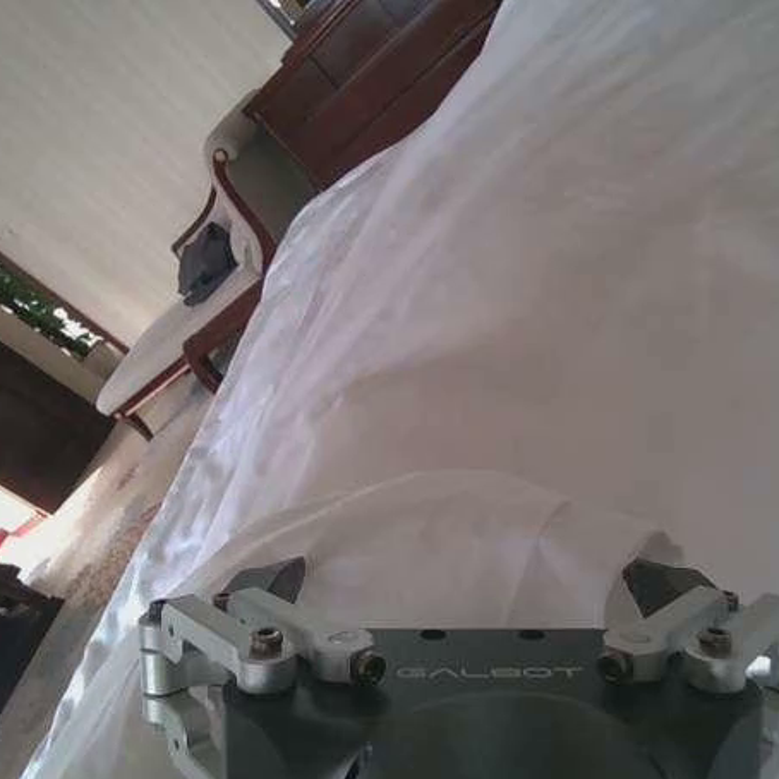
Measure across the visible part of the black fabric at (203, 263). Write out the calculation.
Physical size ~ 38.2 cm
Edges: (178, 289), (229, 238)
Size in pixels = sqrt((229 - 178)**2 + (289 - 238)**2) = 72 px
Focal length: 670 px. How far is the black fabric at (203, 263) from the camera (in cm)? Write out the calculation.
Distance = focal length * physical size / size in pixels = 670 * 38.2 / 72 = 355.5 cm
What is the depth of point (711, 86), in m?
0.44
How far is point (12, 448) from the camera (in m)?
4.62
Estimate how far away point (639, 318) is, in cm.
32.8
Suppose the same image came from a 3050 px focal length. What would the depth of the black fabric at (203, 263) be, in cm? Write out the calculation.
Distance = focal length * physical size / size in pixels = 3050 * 38.2 / 72 = 1618.2 cm
